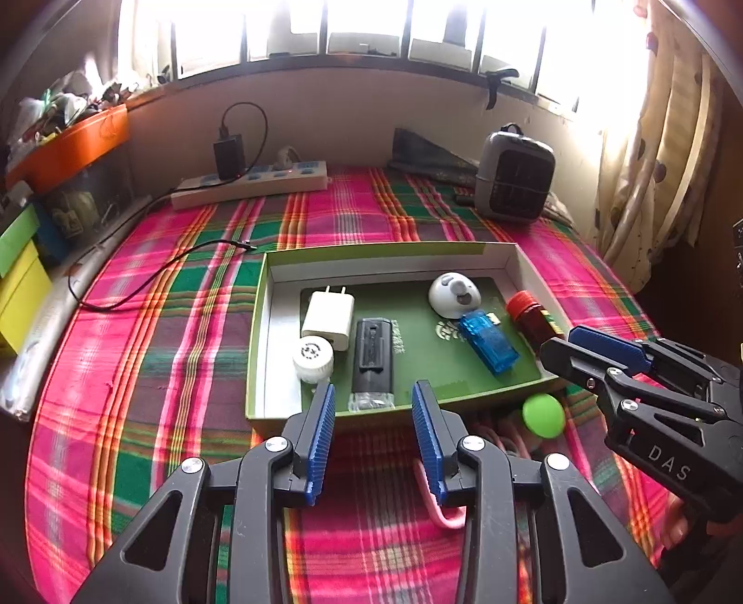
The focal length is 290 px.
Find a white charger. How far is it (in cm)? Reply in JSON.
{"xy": [329, 317], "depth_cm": 19.9}
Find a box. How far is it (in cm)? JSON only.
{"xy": [385, 275], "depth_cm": 25.8}
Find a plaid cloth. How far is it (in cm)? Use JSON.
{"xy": [145, 389], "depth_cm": 16.6}
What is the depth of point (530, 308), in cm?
21.1
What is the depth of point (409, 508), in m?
0.14
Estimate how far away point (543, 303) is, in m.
0.23
